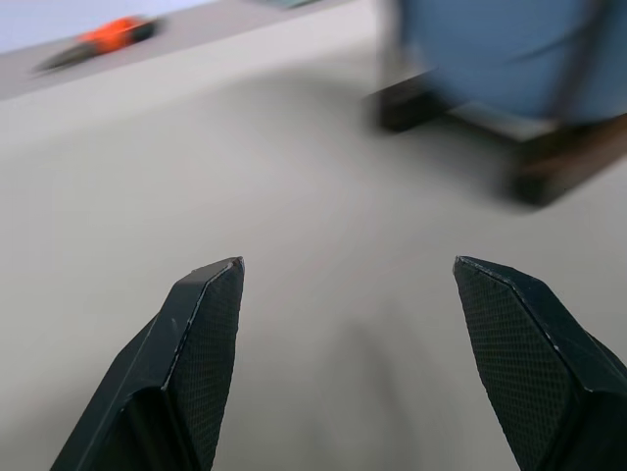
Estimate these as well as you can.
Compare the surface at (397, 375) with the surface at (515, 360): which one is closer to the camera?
surface at (515, 360)

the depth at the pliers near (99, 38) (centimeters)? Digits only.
44.7

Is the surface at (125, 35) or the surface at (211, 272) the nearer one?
surface at (211, 272)

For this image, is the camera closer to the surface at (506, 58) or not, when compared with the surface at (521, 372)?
No.

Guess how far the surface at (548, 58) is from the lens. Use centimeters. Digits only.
15.0

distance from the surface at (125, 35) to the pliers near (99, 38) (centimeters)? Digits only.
3.1

